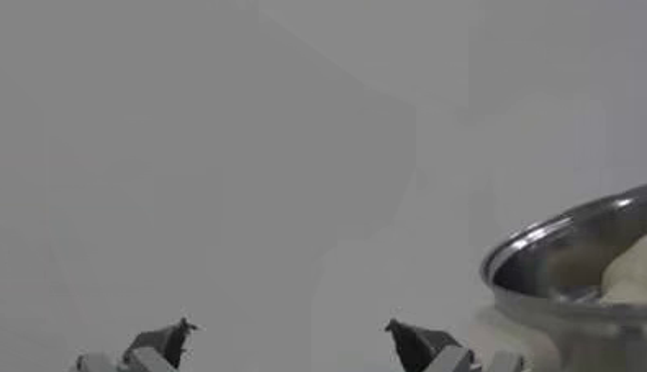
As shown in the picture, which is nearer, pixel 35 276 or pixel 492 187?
pixel 35 276

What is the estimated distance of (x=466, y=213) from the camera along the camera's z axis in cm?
68.0

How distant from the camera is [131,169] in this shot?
0.61m

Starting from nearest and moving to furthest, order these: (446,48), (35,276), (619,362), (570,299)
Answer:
(619,362), (570,299), (35,276), (446,48)

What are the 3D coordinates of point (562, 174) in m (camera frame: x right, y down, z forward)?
(0.290, -0.013, 0.698)

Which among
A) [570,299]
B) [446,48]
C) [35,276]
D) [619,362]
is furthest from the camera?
[446,48]

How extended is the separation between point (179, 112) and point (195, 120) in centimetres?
2.1

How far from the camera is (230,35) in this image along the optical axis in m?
0.62

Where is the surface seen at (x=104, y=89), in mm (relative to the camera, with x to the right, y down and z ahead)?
(-252, -111, 598)

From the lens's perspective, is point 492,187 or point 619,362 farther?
point 492,187

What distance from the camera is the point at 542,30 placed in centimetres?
68.5

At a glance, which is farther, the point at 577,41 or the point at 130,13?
the point at 577,41

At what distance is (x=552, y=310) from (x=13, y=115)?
0.57 m

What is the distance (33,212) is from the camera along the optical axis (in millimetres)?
588

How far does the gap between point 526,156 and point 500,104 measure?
0.07 metres

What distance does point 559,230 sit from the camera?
0.44 metres

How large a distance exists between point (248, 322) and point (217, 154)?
204 mm

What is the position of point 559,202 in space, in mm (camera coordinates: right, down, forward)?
(288, 21, 700)

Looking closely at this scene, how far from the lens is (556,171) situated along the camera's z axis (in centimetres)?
69.7

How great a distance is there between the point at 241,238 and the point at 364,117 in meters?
0.20

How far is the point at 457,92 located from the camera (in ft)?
2.20

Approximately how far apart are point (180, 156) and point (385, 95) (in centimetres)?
25.2

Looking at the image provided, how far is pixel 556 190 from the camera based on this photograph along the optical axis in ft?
2.29
